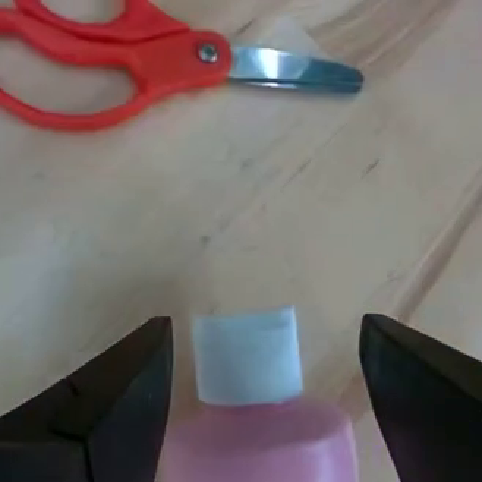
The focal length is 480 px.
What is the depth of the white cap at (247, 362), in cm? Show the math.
Physical size ~ 2.1 cm
Edge pixels: (242, 313), (252, 403)
Size in the image = sqrt((252 - 242)**2 + (403 - 313)**2) = 91 px
Depth = focal length * physical size / size in the image = 480 * 2.1 / 91 = 11.1 cm
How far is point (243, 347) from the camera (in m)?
0.114
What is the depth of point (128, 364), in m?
0.081
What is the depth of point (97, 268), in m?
0.141
